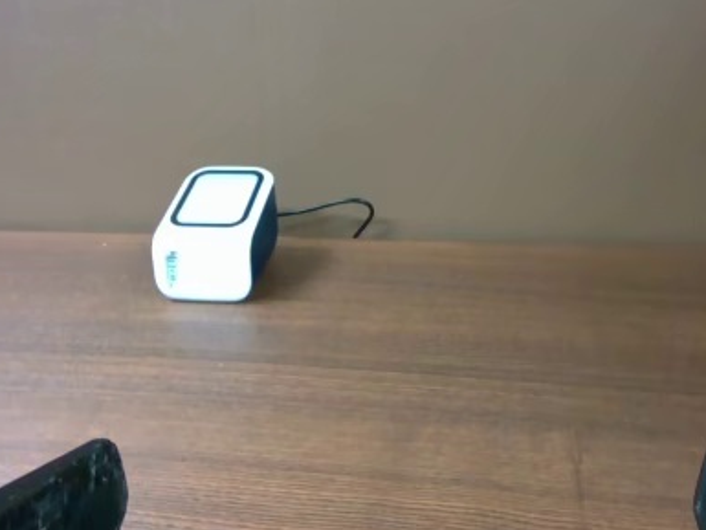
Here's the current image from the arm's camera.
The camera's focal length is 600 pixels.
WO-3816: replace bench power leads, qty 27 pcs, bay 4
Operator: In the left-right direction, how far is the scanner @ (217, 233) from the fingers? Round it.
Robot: 7in to the left
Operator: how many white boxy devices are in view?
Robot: Just one
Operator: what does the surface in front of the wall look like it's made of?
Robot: Wood or wood-look laminate
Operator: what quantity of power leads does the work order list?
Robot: The work order lists 27 pcs.
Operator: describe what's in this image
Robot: A small white and dark boxy device with a black cable sits on a brown wood-grain surface against a plain greyish-beige wall, with dark gripper tips at the lower edges of the frame.
